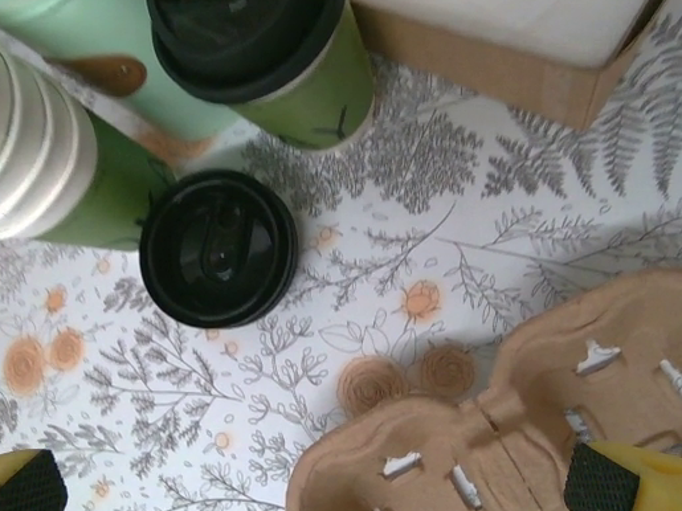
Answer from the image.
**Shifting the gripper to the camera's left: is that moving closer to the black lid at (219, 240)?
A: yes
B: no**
A

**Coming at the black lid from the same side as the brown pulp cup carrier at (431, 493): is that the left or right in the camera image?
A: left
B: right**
B

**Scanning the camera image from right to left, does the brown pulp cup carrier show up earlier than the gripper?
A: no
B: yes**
B

